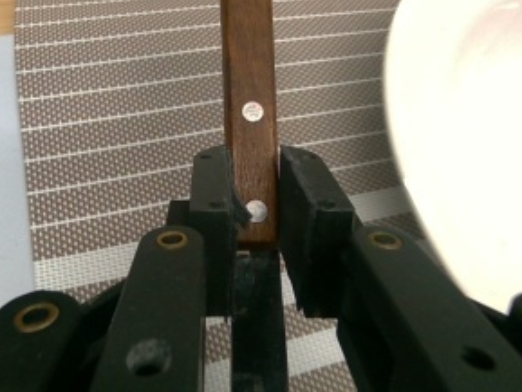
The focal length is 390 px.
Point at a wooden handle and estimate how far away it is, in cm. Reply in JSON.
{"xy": [242, 143], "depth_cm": 10.4}
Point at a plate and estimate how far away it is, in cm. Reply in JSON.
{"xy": [492, 55], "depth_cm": 17.2}
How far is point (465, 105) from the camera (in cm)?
16.4
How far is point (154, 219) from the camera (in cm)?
14.5
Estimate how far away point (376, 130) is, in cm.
16.9
